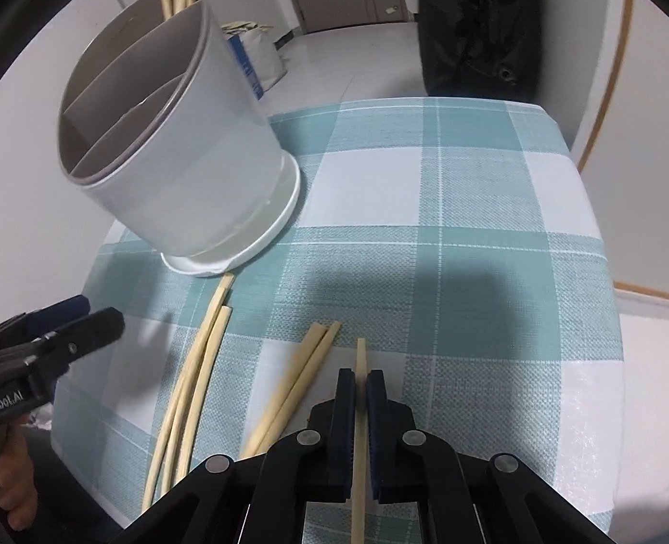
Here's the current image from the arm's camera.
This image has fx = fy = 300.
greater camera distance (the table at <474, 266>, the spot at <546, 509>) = The table at <474, 266>
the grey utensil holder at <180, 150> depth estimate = 0.112 m
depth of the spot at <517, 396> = 0.102 m
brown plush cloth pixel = No brown plush cloth visible
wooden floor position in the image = No wooden floor in this image
